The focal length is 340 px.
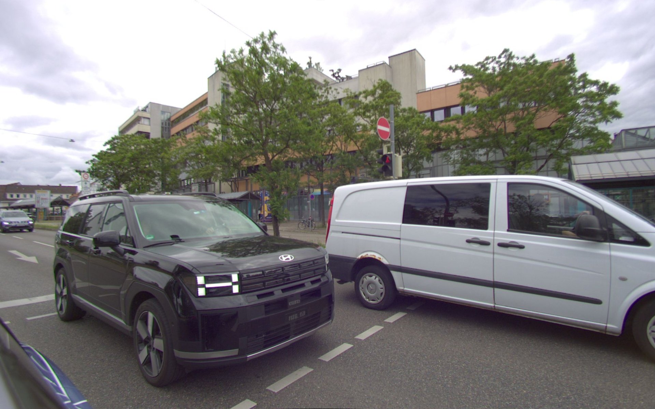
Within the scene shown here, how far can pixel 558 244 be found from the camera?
3.59 metres

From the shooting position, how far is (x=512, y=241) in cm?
385

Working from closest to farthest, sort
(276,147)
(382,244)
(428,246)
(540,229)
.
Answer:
(540,229) → (428,246) → (382,244) → (276,147)

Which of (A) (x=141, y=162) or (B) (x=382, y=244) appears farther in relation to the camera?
(A) (x=141, y=162)

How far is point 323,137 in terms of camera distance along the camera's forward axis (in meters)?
11.5

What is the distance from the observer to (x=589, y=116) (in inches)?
858

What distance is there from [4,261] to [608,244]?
578 inches

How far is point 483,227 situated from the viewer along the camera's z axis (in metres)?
4.91

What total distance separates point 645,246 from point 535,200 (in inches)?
40.9

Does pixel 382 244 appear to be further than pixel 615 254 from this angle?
Yes

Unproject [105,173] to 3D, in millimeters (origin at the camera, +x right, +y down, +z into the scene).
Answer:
(-31553, -4162, 49593)

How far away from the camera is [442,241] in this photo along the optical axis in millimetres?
4341

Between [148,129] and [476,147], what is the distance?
70112 millimetres

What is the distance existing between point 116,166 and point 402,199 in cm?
5118

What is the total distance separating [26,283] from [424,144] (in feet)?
72.7

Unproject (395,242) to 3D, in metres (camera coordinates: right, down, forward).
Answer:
(1.02, 0.53, 4.71)

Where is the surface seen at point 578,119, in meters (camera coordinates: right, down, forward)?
(18.52, -5.90, 24.60)

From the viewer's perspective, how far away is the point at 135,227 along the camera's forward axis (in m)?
5.74

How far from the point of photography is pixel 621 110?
24.1 metres

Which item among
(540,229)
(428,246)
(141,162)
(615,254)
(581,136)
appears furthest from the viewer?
(141,162)

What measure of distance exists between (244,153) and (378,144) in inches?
596

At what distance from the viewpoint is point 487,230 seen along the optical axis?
4.81 metres

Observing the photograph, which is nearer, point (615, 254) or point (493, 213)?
point (615, 254)
